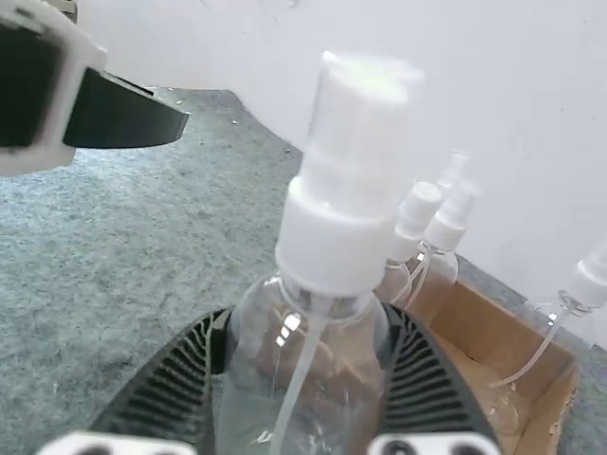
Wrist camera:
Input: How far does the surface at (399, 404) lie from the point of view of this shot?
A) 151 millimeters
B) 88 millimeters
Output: B)
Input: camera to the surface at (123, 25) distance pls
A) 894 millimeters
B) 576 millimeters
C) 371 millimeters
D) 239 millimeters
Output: A)
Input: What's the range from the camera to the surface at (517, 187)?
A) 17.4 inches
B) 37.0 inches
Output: A)
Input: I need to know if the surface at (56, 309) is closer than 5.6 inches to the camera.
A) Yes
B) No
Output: B)
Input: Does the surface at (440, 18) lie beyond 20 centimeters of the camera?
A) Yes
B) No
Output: A)
